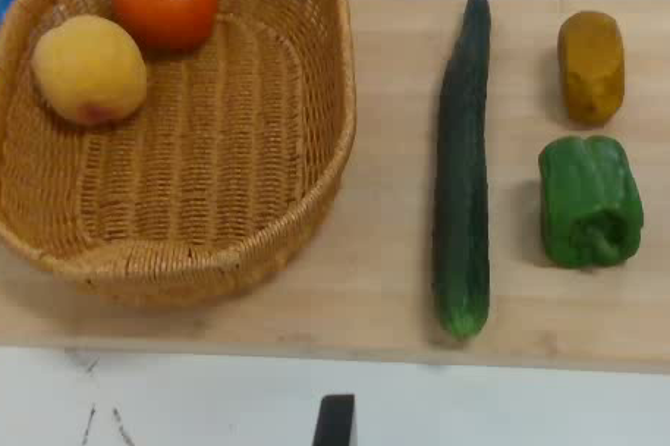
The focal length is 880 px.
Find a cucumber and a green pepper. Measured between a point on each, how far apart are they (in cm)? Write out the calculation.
Cucumber: pixel (461, 189), depth ~ 61.8 cm
Green pepper: pixel (591, 207), depth ~ 57.4 cm
Offset across the image ~ 8.3 cm
Depth offset = 61.8 - 57.4 = 4.4 cm
Distance = sqrt(offset across the image**2 + depth offset**2) = sqrt(8.3**2 + 4.4**2) = 9.4 cm
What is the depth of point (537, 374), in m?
0.59
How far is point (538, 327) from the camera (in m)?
0.60
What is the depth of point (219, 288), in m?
0.58
